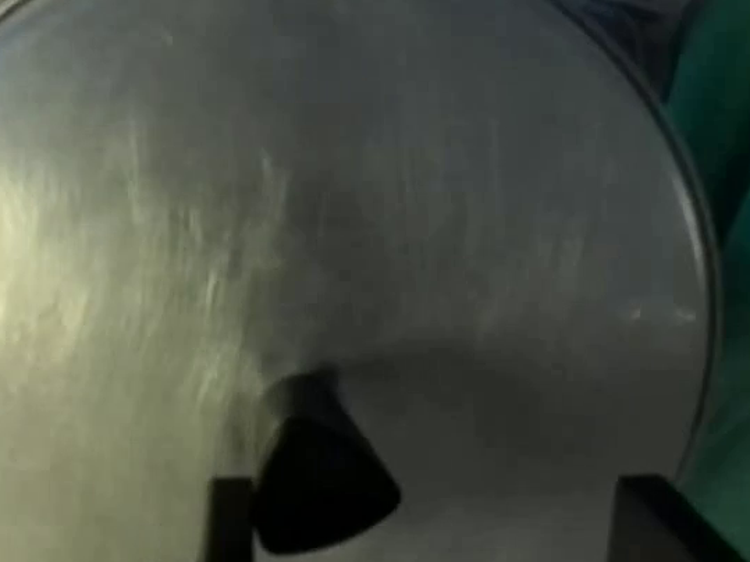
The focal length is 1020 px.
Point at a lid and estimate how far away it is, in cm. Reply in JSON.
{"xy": [112, 249], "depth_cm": 17.1}
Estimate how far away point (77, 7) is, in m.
0.159
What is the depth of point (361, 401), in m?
0.183
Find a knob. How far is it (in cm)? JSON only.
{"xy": [323, 487], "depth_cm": 15.5}
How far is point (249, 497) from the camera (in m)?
0.153
